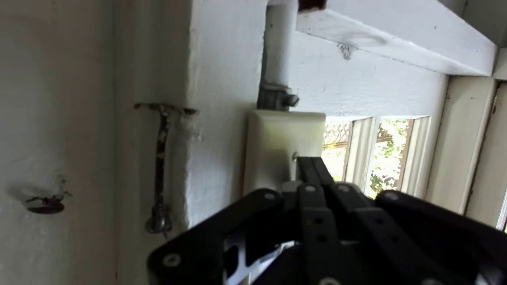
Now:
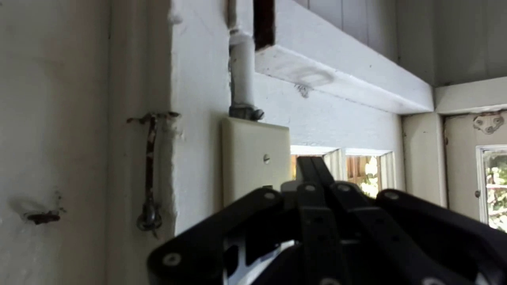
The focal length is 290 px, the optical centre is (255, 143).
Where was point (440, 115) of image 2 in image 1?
[496, 81]
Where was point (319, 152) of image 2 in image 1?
[351, 120]
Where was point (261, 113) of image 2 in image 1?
[296, 99]
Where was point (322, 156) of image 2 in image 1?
[352, 123]
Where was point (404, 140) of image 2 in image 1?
[446, 103]
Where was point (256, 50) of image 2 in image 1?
[299, 12]
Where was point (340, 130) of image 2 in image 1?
[379, 96]
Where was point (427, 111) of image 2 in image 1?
[483, 75]
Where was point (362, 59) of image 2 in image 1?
[428, 18]
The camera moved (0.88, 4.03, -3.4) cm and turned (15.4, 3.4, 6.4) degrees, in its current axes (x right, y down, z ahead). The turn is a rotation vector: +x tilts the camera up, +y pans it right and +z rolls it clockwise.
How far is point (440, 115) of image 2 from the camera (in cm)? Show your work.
In image 1: (496, 81)
Lens distortion: small
Corrected for the turn = (496, 81) rotated by (-15.4, -3.4, -6.4) degrees = (458, 137)
Disparity in y = 137 - 115 = 22 px
Pixels from centre = 137 - 143 = -6 px
Depth = (focal length * move down - pixels from centre * move ahead) / disparity = (290 * 4.03 - (-6) * (-3.4)) / 22 = (1168.7 - 20.4) / 22 = 1148.3 / 22 = 52.2 cm
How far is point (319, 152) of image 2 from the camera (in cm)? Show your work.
In image 1: (351, 120)
Lens distortion: small
Corrected for the turn = (351, 120) rotated by (-15.4, -3.4, -6.4) degrees = (334, 189)
Disparity in y = 189 - 152 = 37 px
Pixels from centre = 189 - 143 = 46 px
Depth = (focal length * move down - pixels from centre * move ahead) / disparity = (290 * 4.03 - 46 * (-3.4)) / 37 = (1168.7 - (-156.4)) / 37 = 1325.1 / 37 = 35.8 cm
